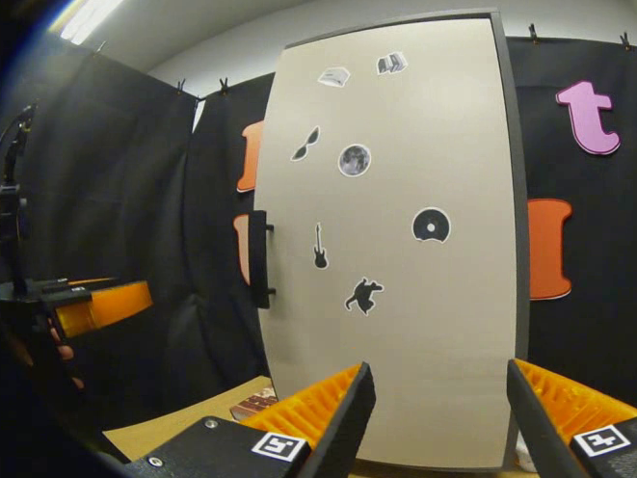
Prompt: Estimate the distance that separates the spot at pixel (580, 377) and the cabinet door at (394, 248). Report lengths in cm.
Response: about 72.1 cm

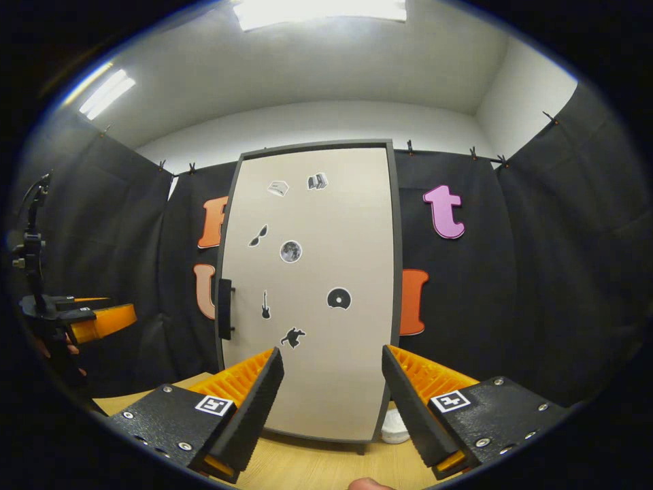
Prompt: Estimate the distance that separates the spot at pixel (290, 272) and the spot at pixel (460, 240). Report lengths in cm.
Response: about 68.6 cm

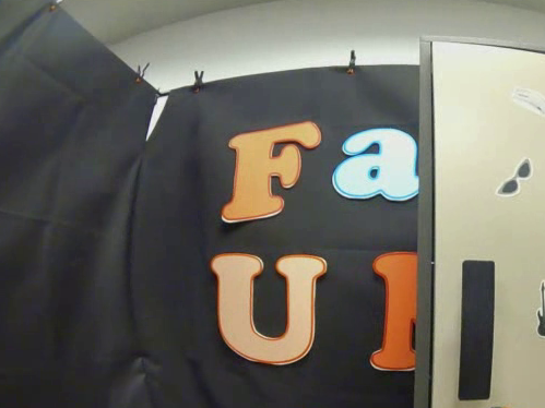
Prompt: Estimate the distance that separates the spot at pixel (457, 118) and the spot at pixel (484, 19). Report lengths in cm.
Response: about 176.1 cm

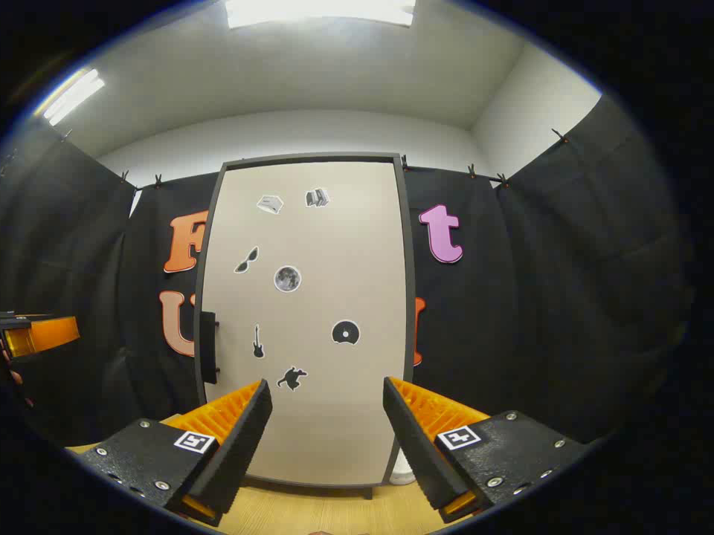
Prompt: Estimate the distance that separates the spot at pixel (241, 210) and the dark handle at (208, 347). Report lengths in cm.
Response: about 30.3 cm

